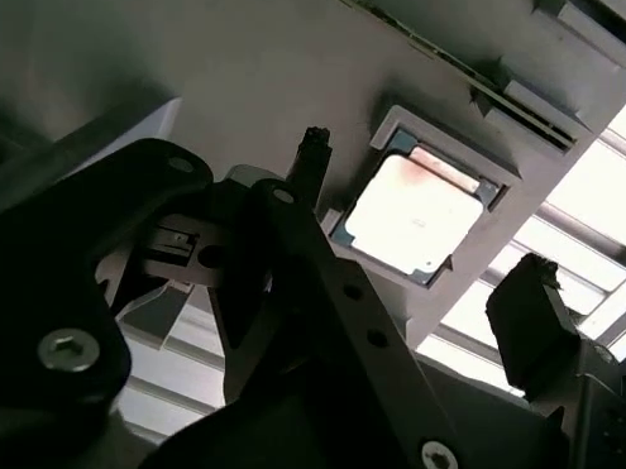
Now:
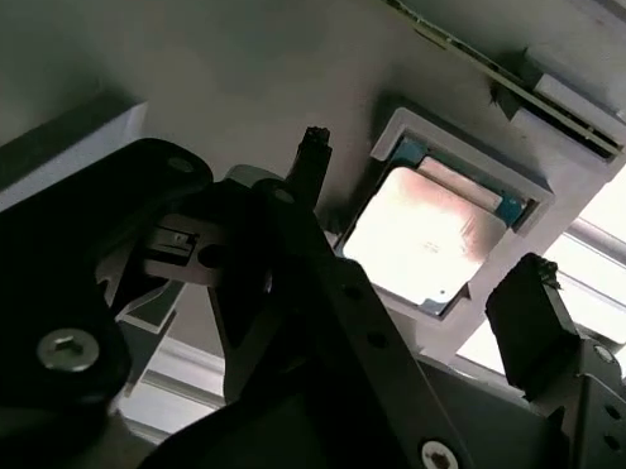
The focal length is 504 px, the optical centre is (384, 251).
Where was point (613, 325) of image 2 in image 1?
[578, 298]
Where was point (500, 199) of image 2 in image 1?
[477, 183]
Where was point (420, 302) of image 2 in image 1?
[409, 272]
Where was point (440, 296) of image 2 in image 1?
[427, 267]
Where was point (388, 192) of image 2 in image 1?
[384, 176]
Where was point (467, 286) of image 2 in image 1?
[450, 259]
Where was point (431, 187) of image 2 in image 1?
[420, 172]
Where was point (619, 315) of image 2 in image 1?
[582, 289]
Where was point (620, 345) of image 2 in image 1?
[584, 316]
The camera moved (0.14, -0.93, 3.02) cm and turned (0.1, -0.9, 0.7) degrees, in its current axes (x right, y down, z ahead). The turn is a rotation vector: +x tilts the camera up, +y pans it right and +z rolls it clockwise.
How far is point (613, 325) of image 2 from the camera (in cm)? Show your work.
Same point in image 1: (578, 298)
Lens distortion: small
Without the rotation = (578, 298) rotated by (-0.1, 0.9, -0.7) degrees = (588, 297)
Shift in y = 297 - 325 = -28 px
Pixels from centre = 297 - 251 = 46 px
Depth = (focal length · move down - pixels from centre · move ahead) / shift = (504 · (-0.93) - 46 · 3.02) / (-28) = (-468.72 - 138.92) / (-28) = -607.64 / (-28) = 21.7 cm
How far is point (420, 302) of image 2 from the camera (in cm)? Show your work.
Same point in image 1: (409, 272)
Lens distortion: small
Without the rotation = (409, 272) rotated by (-0.1, 0.9, -0.7) degrees = (417, 273)
Shift in y = 273 - 302 = -29 px
Pixels from centre = 273 - 251 = 22 px
Depth = (focal length · move down - pixels from centre · move ahead) / shift = (504 · (-0.93) - 22 · 3.02) / (-29) = (-468.72 - 66.44) / (-29) = -535.16 / (-29) = 18.5 cm
